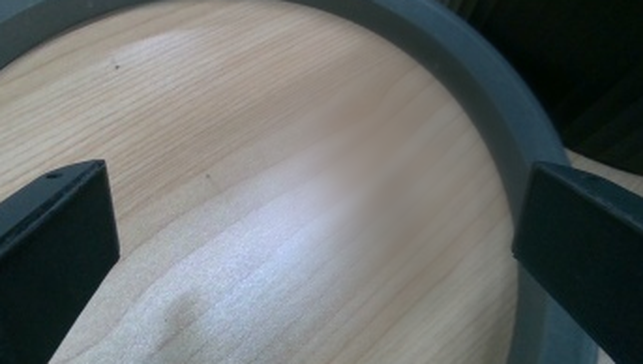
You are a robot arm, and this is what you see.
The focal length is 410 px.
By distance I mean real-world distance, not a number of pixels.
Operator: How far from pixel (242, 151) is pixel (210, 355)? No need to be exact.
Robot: They're about 8 centimetres apart.
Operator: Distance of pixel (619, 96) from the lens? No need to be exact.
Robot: Somewhere near 15 centimetres.
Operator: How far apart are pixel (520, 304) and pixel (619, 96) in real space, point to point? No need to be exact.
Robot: The distance is about 8 centimetres.
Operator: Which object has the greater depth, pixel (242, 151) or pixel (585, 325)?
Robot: Pixel (242, 151), it's more distant.
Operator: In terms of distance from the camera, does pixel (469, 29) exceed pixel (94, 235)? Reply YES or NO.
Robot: YES
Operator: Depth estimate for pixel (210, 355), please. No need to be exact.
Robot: Roughly 12 centimetres.
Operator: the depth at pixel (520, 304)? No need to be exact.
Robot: Approximately 14 centimetres.
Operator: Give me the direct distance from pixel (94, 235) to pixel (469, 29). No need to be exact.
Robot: Approximately 16 centimetres.
